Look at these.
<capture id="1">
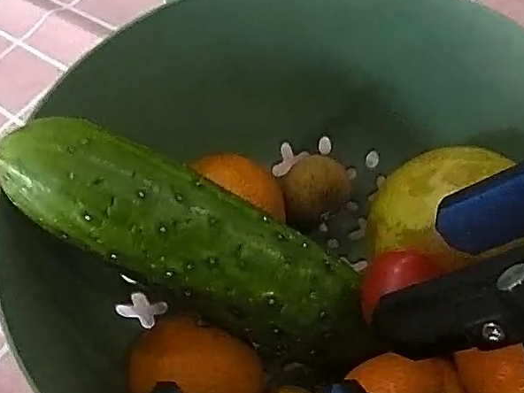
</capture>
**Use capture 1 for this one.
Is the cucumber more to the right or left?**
Left.

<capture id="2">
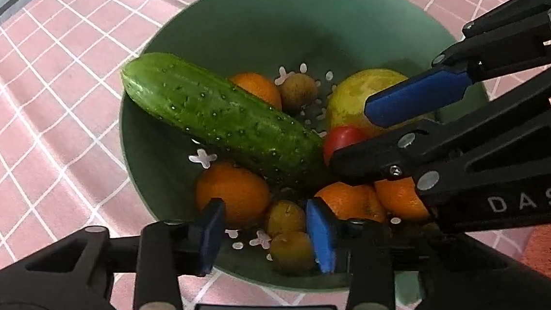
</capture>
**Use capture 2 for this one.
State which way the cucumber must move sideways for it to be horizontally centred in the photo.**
Right.

